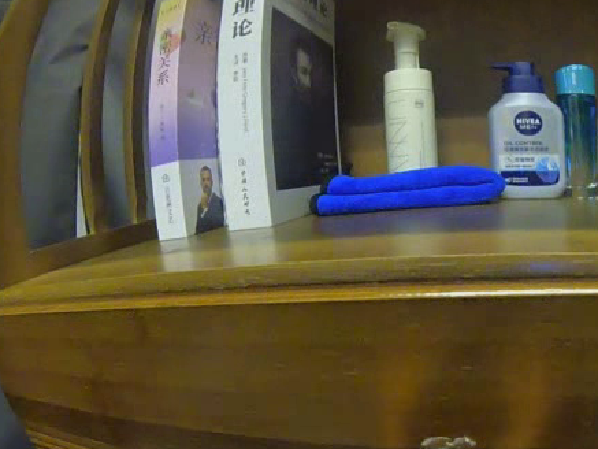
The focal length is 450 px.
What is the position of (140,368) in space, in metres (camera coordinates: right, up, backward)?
(-0.072, -0.063, -0.176)

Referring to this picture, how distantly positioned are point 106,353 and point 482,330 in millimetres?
160

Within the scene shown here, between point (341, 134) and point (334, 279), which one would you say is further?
point (341, 134)

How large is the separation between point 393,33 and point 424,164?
0.147m

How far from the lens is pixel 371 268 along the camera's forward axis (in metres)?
0.138

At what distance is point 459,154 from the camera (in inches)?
17.40

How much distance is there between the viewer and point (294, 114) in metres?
0.346

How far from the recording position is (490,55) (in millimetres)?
425

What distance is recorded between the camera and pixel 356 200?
12.21 inches

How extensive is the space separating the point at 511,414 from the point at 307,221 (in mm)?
205

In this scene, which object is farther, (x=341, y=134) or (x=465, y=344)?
(x=341, y=134)

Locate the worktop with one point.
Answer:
(483, 241)

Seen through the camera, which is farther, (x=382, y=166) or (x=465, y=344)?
(x=382, y=166)

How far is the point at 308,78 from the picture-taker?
0.370m

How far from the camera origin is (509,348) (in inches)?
4.49

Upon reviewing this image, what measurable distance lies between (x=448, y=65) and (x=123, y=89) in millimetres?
321

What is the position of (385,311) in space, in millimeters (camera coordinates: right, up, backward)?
(26, -30, -130)

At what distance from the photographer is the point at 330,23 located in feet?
1.381
